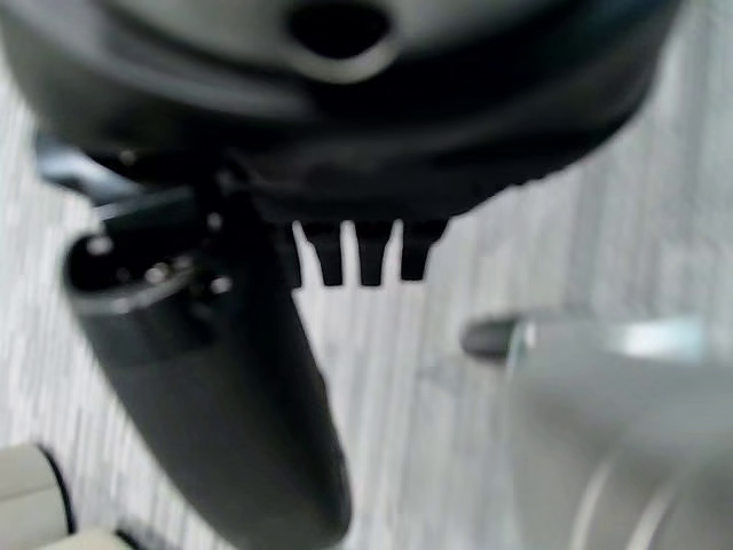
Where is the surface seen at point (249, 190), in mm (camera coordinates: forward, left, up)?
(62, 21, 17)

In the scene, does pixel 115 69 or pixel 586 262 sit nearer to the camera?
pixel 115 69

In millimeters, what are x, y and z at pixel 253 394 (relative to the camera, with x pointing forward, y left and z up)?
(63, 20, -20)

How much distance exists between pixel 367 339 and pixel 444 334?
0.15 metres

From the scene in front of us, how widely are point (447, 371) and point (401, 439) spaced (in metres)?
0.15

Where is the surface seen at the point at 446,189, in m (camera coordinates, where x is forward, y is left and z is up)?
(0.064, -0.015, 0.018)

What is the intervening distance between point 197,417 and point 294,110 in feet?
0.17

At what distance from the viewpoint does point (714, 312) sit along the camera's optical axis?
445 mm

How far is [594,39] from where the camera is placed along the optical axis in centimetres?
4.4

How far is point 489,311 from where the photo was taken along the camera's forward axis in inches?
21.78

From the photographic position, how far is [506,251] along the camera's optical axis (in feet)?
1.80

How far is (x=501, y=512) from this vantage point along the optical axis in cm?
52.7

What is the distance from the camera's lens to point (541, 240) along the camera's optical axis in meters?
0.54

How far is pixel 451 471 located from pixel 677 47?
0.72m

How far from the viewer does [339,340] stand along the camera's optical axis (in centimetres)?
68.5

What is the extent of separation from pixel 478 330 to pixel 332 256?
46.6cm

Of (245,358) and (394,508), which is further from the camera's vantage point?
(394,508)

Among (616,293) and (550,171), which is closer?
(550,171)

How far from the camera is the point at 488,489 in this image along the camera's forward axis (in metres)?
0.54

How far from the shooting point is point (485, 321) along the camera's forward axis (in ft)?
1.81

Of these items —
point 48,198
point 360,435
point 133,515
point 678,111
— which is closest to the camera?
point 678,111

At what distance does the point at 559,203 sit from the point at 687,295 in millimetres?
206

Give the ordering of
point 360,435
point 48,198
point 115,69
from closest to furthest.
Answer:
point 115,69 < point 360,435 < point 48,198
